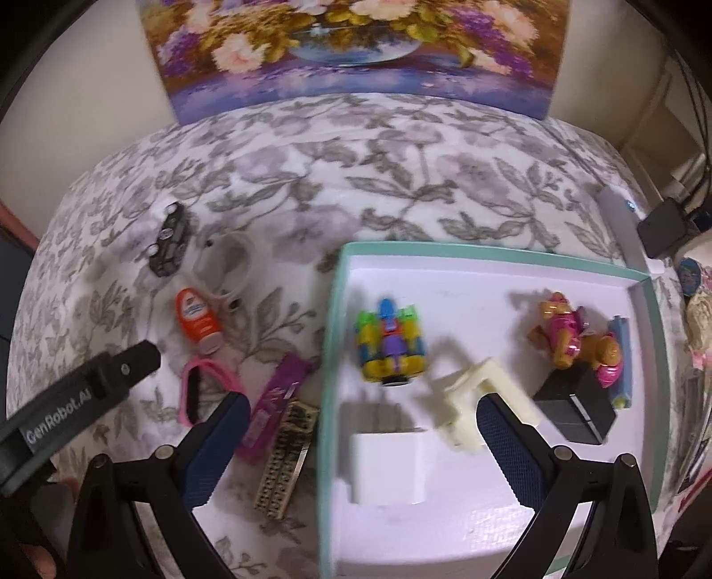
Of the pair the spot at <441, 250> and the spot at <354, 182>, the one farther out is the spot at <354, 182>.
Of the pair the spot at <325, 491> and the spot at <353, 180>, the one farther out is the spot at <353, 180>.
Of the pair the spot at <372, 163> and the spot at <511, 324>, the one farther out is the spot at <372, 163>.
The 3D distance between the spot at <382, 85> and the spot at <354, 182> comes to 20.0 cm.
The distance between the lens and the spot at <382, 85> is 27.2 cm.
